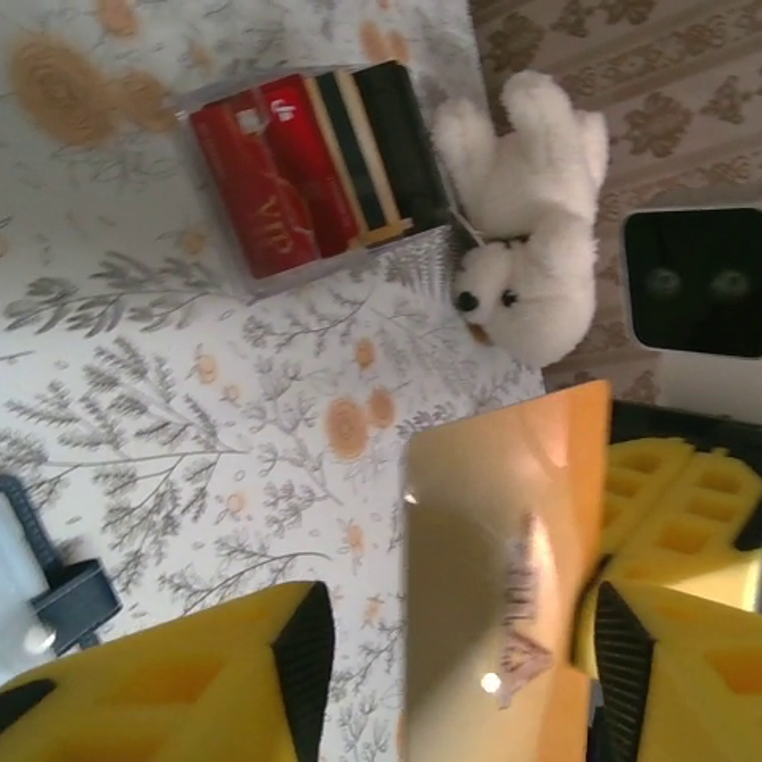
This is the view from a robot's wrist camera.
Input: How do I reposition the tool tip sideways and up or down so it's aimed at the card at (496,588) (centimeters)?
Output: right: 0.5, then up: 0.3
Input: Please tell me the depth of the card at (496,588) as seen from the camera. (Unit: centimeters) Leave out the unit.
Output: 9.4
